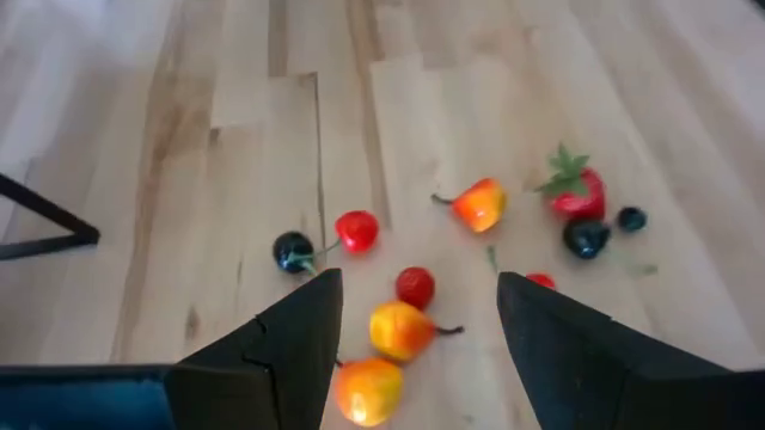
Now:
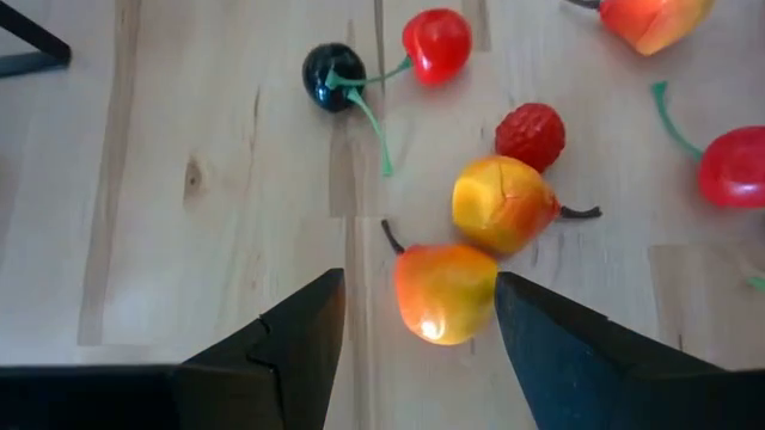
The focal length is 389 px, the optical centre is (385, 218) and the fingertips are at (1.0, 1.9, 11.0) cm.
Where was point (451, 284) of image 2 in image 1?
[370, 384]
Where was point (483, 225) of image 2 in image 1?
[387, 345]
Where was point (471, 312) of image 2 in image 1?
[384, 401]
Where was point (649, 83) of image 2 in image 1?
[485, 246]
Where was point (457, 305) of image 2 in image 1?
[374, 398]
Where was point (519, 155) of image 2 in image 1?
[406, 299]
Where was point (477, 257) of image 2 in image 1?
[387, 366]
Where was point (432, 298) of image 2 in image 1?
[358, 395]
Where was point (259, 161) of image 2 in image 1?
[241, 309]
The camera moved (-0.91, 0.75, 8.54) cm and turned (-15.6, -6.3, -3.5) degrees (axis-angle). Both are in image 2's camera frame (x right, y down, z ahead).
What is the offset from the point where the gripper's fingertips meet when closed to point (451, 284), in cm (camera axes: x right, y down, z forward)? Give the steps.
In image 1: (370, 384)
Lens distortion: small
Corrected for the turn = (370, 384) rotated by (15.6, 6.3, 3.5) degrees = (406, 269)
Parallax in x = 406 − 451 = -45 px
Pixels from centre = 406 − 385 = 21 px
Depth = (focal length × move right − pixels from centre × move ahead) ÷ parallax = (389 × (-0.91) − 21 × 8.54) ÷ (-45) = (-353.99 − 179.34) ÷ (-45) = -533.33 ÷ (-45) = 11.9 cm
Right of the camera = (x − centre x) × depth ÷ focal length = (451 − 385) × 11.9 ÷ 389 = 2.0 cm
Down from the camera = (y − centre y) × depth ÷ focal length = (284 − 218) × 11.9 ÷ 389 = 2.0 cm
From the fingertips = (right, down, depth) − fingertips = (2.0, 2.0, 11.9) − (1.0, 1.9, 11.0) = (1.0, 0.1, 0.9) cm
Is that point where the fingertips would close? maybe
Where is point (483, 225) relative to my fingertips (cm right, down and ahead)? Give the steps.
In image 1: (387, 345)
Lens distortion: small
Corrected for the turn = (387, 345) rotated by (15.6, 6.3, 3.5) degrees = (425, 236)
Parallax in x = 425 − 483 = -58 px
Pixels from centre = 425 − 385 = 40 px
Depth = (focal length × move right − pixels from centre × move ahead) ÷ parallax = (389 × (-0.91) − 40 × 8.54) ÷ (-58) = (-353.99 − 341.6) ÷ (-58) = -695.59 ÷ (-58) = 12.0 cm
Right of the camera = (x − centre x) × depth ÷ focal length = (483 − 385) × 12.0 ÷ 389 = 3.0 cm
Down from the camera = (y − centre y) × depth ÷ focal length = (225 − 218) × 12.0 ÷ 389 = 0.2 cm
From the fingertips = (right, down, depth) − fingertips = (3.0, 0.2, 12.0) − (1.0, 1.9, 11.0) = (2.0, -1.7, 1.0) cm
Is that point where the fingertips would close? no
